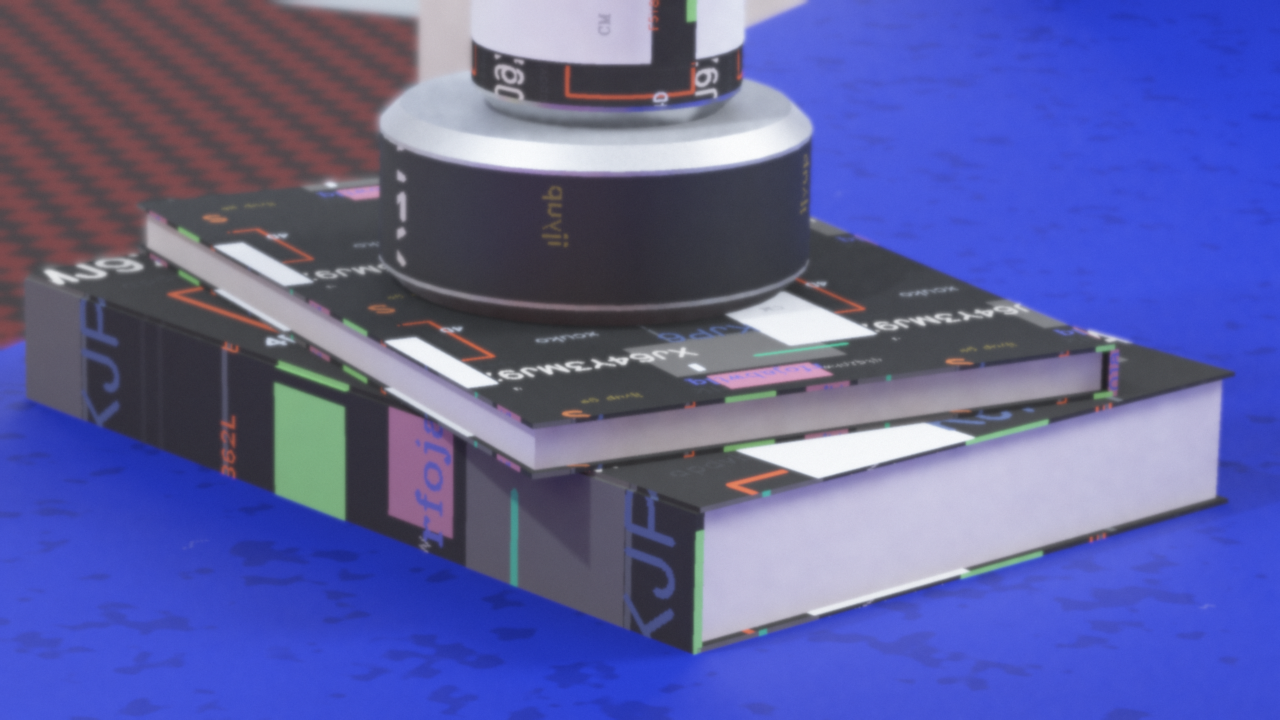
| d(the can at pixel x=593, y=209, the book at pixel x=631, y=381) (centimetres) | 4.2 |
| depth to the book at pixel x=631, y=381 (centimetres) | 80.3 |
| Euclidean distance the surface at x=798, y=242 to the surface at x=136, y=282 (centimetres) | 14.2 |
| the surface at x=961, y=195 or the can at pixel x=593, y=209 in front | can at pixel x=593, y=209 |
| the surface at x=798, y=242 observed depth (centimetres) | 86.0 |
